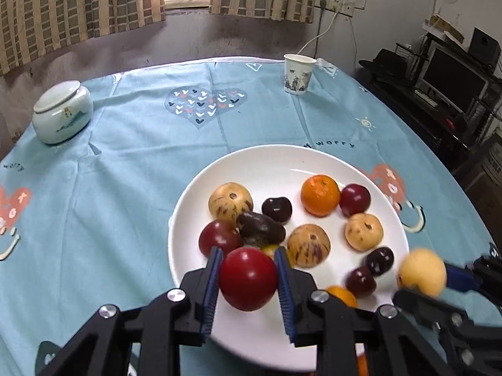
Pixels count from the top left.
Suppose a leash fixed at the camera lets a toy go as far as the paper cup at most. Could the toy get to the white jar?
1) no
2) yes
2)

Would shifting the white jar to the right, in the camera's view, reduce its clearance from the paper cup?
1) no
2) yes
2)

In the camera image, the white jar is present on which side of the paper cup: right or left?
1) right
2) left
2)

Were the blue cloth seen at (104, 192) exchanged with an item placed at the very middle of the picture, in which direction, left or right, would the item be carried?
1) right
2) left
2)

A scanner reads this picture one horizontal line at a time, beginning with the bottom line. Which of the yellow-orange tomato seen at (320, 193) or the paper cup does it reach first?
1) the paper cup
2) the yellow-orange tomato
2)

